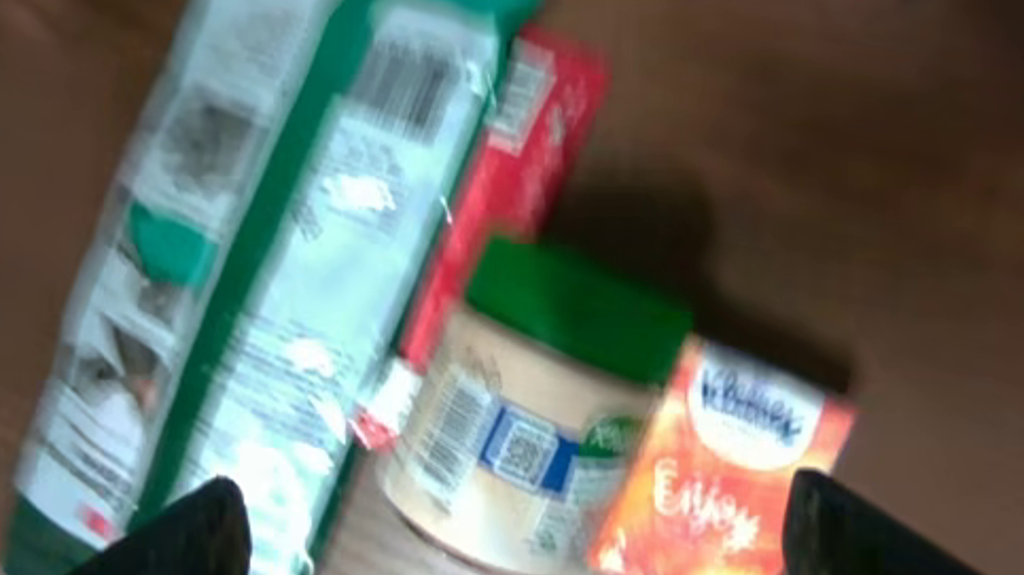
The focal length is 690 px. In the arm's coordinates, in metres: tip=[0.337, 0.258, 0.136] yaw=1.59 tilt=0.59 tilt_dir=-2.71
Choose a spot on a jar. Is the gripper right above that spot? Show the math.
Jar: at (503, 469)
Going straight down, the gripper lands at: (591, 455)
Gap right in the image ≈ -0.022 m
Gap up in the image ≈ -0.004 m
Image right, in the arm's axes = (cos(yaw), sin(yaw)) = (cos(1.59), sin(1.59)) = (-0.019, 1.000)
Image up, in the arm's axes = (-sin(yaw), cos(yaw)) = (-1.000, -0.019)
Move = gap right × image right + gap up × image up = -0.022 × (-0.019, 1.000) + (-0.004) × (-1.000, -0.019) = (0.004, -0.022) m
Goal = tip + move = (0.337, 0.258) + (0.004, -0.022) = (0.341, 0.236) m
Distance to move = √(0.004² + (-0.022)²) = 0.022 m
Lined up (within 0.02 m)? 0.022 ≥ 0.02, so no
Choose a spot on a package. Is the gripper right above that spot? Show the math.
Package: at (749, 425)
Going straight down, the gripper lands at: (591, 455)
Gap right in the image ≈ 0.040 m
Gap up in the image ≈ 0.006 m
Image right, in the arm's axes = (cos(yaw), sin(yaw)) = (cos(1.59), sin(1.59)) = (-0.019, 1.000)
Image up, in the arm's axes = (-sin(yaw), cos(yaw)) = (-1.000, -0.019)
Move = gap right × image right + gap up × image up = 0.040 × (-0.019, 1.000) + 0.006 × (-1.000, -0.019) = (-0.007, 0.040) m
Goal = tip + move = (0.337, 0.258) + (-0.007, 0.040) = (0.330, 0.298) m
Distance to move = √((-0.007)² + 0.040²) = 0.041 m
Lined up (within 0.02 m)? 0.041 ≥ 0.02, so no
